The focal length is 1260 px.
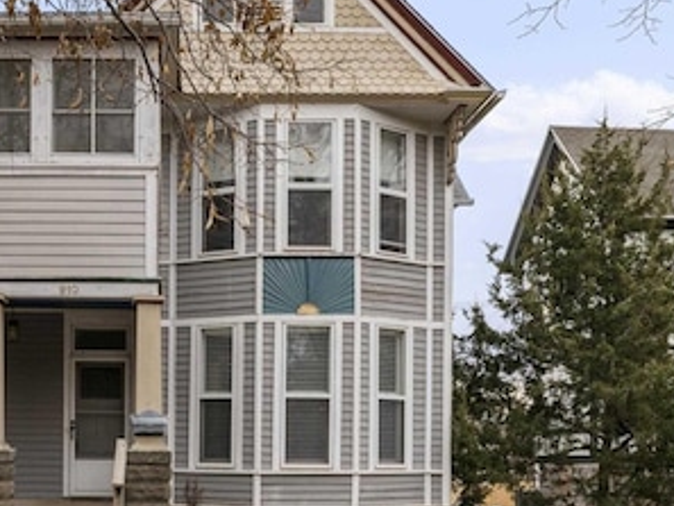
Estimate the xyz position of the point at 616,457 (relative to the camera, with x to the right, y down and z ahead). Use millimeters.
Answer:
(3415, 2503, 15744)

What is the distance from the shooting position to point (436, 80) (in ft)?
54.1

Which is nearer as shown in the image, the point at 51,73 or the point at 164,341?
the point at 51,73

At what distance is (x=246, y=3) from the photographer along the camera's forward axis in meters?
6.50

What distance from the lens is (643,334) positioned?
15.6 metres

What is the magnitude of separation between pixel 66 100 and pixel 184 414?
469 cm

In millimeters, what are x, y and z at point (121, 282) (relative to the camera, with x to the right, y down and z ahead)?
(-2349, 321, 13642)

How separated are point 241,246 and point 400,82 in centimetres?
295

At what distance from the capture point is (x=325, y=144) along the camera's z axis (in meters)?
16.2

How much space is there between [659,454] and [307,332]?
4.55 m

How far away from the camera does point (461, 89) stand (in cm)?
1612

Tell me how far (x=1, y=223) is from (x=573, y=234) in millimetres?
7163

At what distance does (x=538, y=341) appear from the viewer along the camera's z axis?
1616 centimetres

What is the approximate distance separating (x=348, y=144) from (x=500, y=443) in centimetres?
425

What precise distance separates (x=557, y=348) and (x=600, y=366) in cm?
58

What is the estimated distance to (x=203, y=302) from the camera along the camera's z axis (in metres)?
16.5

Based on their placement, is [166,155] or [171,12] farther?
[166,155]

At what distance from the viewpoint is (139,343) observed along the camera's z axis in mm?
13649

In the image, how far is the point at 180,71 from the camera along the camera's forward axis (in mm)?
6946

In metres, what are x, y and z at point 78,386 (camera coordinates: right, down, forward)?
(-3.46, 1.79, 16.73)

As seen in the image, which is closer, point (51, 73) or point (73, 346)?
point (51, 73)
